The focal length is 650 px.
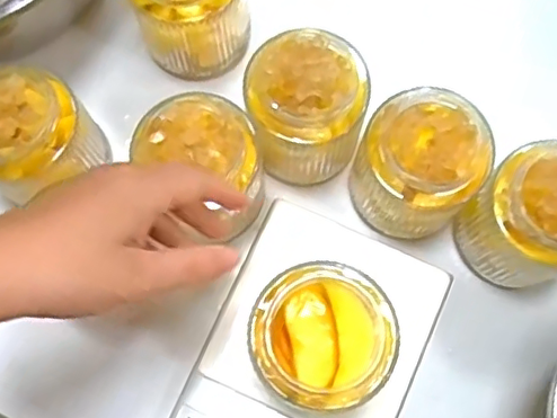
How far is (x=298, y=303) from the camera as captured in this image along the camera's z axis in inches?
14.95

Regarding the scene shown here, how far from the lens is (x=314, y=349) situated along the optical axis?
0.368 metres

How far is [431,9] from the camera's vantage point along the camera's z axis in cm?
64.9

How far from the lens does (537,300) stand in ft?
1.617

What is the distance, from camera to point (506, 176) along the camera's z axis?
430 millimetres

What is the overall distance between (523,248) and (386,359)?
13.0 cm

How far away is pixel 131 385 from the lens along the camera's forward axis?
481 millimetres

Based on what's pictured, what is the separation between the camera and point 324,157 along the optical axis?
20.24 inches

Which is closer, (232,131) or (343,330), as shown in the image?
(343,330)

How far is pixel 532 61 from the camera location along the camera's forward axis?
24.78 inches

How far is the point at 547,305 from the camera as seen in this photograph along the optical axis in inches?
19.30

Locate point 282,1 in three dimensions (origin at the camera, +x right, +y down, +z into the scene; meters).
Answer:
(0.004, -0.208, 0.658)

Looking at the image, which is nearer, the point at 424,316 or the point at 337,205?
the point at 424,316

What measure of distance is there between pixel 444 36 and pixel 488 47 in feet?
0.145

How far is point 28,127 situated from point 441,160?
0.882 ft

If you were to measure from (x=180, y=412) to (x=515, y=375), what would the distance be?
0.250 metres

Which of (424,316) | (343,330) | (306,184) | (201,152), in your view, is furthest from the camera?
(306,184)

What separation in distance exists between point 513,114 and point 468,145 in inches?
9.64

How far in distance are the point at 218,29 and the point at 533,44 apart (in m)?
0.312

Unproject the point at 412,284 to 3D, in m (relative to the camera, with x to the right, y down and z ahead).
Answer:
(0.098, 0.056, 0.476)

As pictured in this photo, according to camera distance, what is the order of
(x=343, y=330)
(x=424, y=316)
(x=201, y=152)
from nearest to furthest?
1. (x=343, y=330)
2. (x=201, y=152)
3. (x=424, y=316)

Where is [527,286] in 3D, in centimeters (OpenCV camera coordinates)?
(18.9, 5.9, 49.3)

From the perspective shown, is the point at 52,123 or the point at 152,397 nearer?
the point at 52,123
